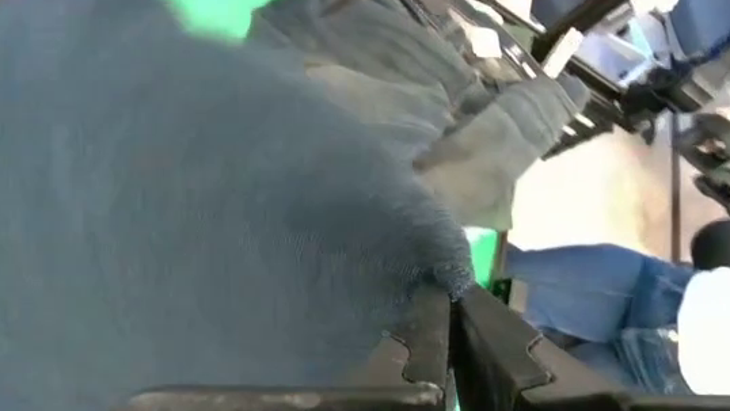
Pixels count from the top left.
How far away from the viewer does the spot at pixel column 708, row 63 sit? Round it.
26 in or so.
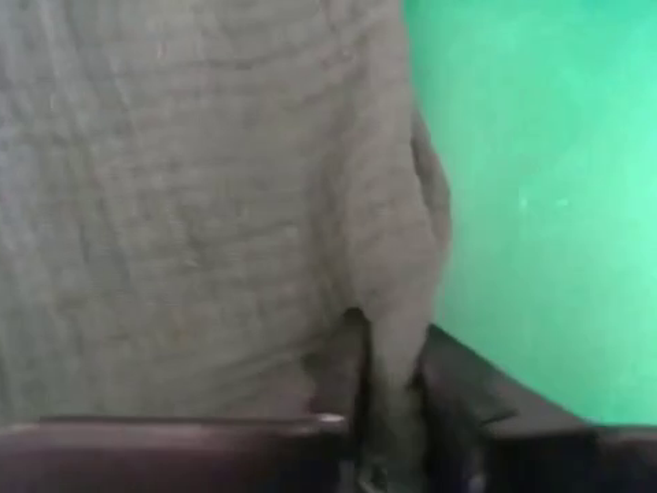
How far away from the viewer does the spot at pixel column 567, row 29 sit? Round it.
5 in or so.
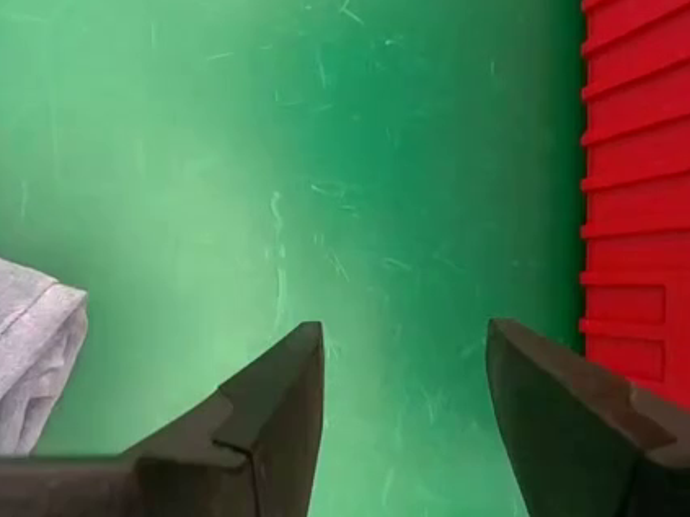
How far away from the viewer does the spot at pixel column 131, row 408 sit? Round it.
10 in or so.
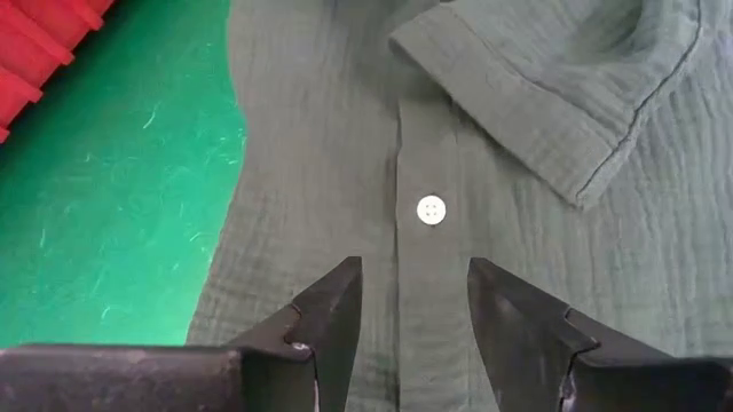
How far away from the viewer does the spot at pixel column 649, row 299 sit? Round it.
5 in or so.
